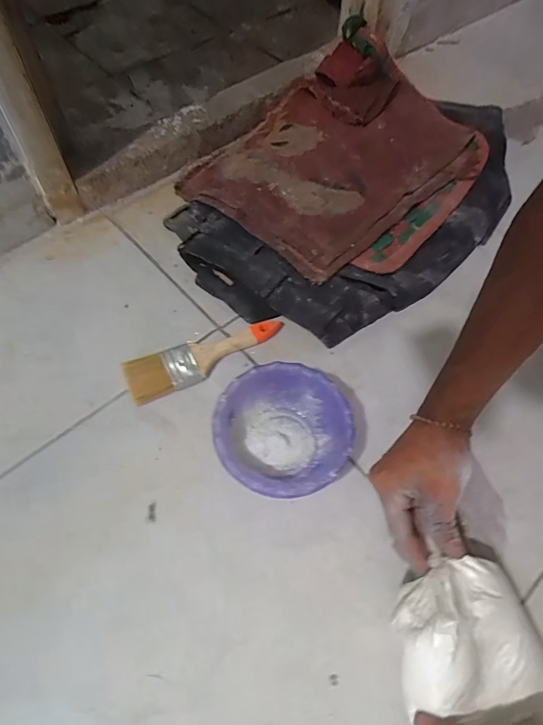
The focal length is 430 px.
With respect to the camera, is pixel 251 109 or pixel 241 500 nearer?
pixel 241 500

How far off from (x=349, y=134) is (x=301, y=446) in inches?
19.58

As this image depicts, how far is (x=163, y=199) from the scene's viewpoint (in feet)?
2.078

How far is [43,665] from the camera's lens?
34.4 centimetres

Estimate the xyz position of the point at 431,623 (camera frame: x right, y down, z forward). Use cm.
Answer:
(11.3, 18.3, 30.2)

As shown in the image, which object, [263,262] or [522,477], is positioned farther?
[263,262]

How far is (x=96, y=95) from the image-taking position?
819mm

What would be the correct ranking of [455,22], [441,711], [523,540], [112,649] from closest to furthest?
[441,711] < [112,649] < [523,540] < [455,22]

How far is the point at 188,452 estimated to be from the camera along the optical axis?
17.10 inches

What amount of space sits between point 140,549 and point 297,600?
149 mm

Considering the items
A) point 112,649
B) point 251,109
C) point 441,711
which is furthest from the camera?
point 251,109

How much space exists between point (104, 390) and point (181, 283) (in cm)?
16.8

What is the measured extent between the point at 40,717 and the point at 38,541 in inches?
5.06

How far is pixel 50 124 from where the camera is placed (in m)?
0.508

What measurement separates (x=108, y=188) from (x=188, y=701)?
591 mm

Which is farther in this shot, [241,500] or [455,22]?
[455,22]

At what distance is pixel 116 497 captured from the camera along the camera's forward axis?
41.6 cm

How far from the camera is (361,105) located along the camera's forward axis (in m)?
0.685

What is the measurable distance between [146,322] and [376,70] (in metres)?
0.553

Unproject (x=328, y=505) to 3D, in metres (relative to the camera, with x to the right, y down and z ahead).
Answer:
(0.055, 0.138, 0.416)

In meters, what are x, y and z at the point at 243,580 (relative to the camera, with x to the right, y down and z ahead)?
(-0.025, 0.196, 0.388)

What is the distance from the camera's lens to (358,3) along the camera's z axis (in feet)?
2.479

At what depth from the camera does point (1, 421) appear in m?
0.445
